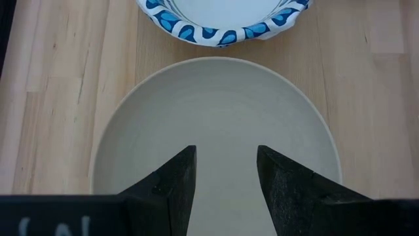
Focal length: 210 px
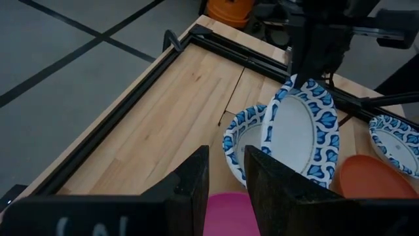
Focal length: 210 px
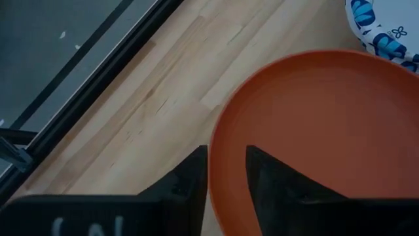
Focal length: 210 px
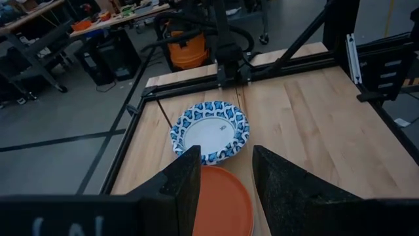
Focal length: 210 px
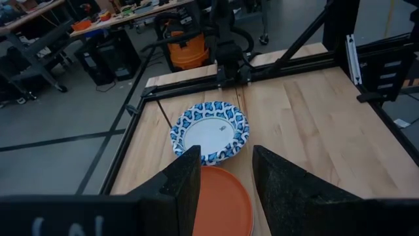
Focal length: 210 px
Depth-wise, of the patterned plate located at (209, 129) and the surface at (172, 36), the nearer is the patterned plate located at (209, 129).
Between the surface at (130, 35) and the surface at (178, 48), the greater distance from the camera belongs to the surface at (130, 35).
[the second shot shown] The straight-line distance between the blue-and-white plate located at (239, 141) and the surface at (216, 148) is 80mm.
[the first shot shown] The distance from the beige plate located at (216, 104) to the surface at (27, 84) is 251mm.
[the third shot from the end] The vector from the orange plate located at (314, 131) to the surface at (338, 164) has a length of 35mm.
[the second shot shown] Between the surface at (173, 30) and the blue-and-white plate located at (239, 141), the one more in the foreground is the blue-and-white plate located at (239, 141).
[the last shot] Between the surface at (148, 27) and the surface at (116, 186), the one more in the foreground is the surface at (116, 186).
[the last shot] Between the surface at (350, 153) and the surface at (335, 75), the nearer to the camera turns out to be the surface at (350, 153).
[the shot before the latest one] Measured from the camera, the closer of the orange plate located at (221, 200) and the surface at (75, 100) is the orange plate located at (221, 200).
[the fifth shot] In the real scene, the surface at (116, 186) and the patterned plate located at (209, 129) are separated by 308mm, point to point.
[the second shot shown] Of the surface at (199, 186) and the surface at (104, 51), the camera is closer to the surface at (199, 186).
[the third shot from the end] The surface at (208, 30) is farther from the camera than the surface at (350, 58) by 141mm.
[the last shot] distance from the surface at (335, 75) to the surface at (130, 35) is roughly 4272mm
